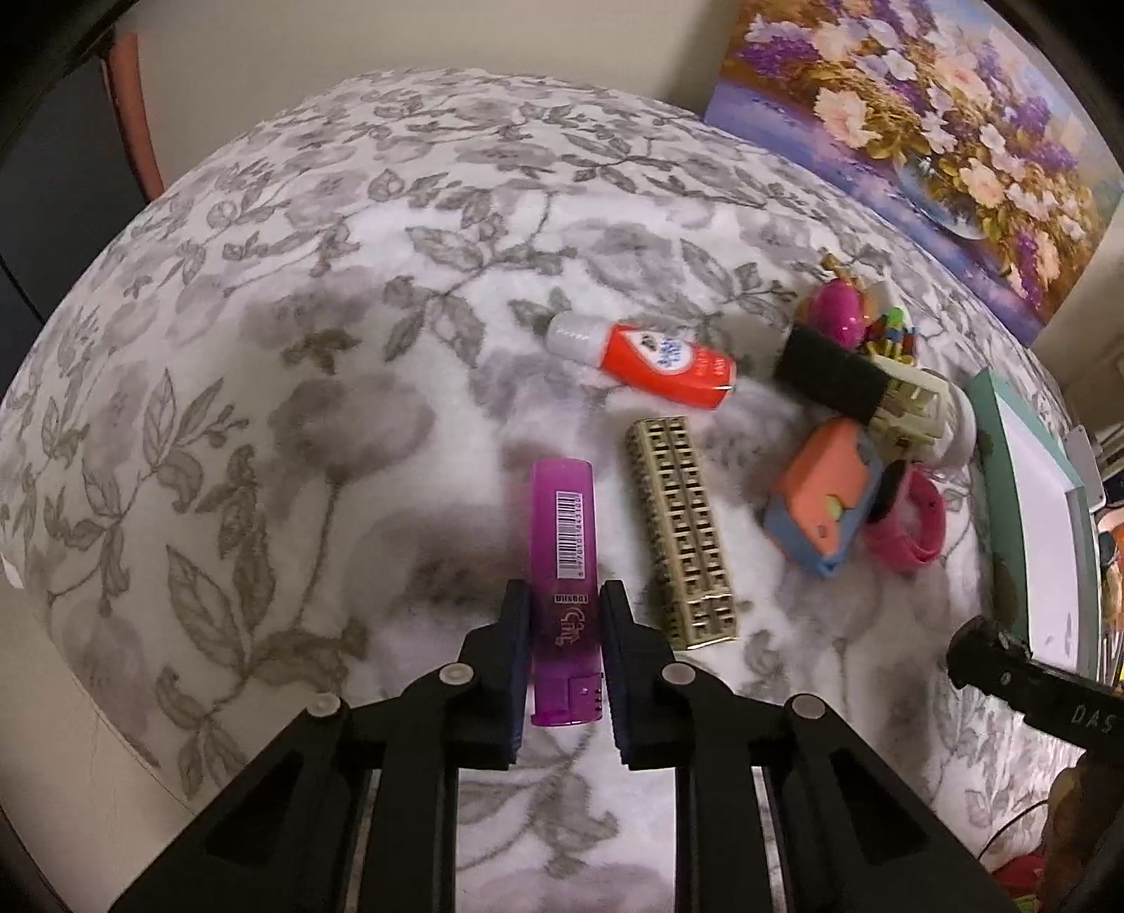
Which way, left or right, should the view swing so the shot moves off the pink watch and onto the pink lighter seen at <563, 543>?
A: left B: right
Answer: A
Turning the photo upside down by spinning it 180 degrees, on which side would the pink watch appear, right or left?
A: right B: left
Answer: B
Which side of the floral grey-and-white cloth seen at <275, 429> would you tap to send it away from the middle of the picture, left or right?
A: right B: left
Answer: A
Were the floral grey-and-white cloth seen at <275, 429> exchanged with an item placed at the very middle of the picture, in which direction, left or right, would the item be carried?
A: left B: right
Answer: A
